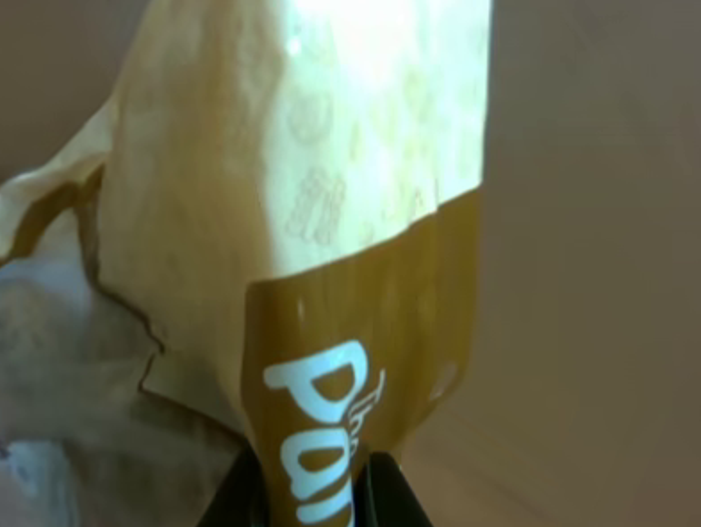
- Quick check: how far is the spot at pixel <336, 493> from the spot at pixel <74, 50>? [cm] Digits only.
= 30.6
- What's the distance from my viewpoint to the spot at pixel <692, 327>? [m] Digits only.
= 0.343
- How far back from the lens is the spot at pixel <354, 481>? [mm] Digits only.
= 74
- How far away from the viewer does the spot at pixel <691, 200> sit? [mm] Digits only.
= 291
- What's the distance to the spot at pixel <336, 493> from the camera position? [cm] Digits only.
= 7.3
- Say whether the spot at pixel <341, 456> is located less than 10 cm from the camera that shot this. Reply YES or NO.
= YES
